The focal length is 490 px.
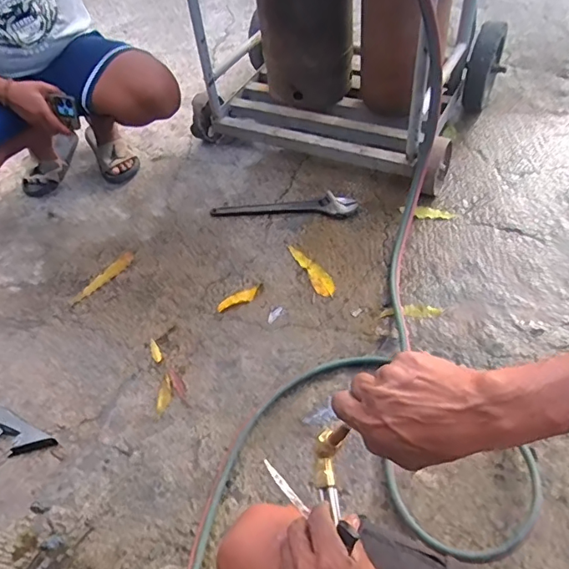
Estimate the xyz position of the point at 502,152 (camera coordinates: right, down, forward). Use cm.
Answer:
(56.1, -34.0, 128.5)

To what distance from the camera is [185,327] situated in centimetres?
105.1

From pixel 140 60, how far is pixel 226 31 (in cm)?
93.2

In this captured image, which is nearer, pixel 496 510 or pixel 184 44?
pixel 496 510

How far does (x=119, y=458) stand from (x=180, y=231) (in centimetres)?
57.1

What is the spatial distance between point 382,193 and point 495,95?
0.52 m

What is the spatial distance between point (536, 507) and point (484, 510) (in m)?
0.08

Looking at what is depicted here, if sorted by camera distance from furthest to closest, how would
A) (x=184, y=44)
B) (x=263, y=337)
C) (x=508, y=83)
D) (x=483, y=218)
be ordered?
(x=184, y=44) > (x=508, y=83) > (x=483, y=218) > (x=263, y=337)

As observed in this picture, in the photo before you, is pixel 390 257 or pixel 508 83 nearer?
pixel 390 257

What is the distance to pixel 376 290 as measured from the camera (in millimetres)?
1063

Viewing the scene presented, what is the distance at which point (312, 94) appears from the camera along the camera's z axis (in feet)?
4.38

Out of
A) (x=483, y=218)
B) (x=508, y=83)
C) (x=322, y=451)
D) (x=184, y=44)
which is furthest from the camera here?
(x=184, y=44)

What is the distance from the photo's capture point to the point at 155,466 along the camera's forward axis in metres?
0.87

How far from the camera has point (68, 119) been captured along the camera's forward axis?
3.680ft

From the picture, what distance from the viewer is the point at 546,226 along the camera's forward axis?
3.669ft

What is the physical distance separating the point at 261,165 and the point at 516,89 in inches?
30.55

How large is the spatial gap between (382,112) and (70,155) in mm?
915

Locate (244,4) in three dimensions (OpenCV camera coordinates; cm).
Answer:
(-16.3, -113.2, 198.7)

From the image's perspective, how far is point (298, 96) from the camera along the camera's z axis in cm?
134.3

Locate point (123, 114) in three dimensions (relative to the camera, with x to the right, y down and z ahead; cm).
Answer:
(-35.6, -37.5, 107.7)

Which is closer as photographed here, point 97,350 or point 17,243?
point 97,350

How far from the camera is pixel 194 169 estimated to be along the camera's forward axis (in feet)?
4.58

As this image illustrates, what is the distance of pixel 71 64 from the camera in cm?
114.2
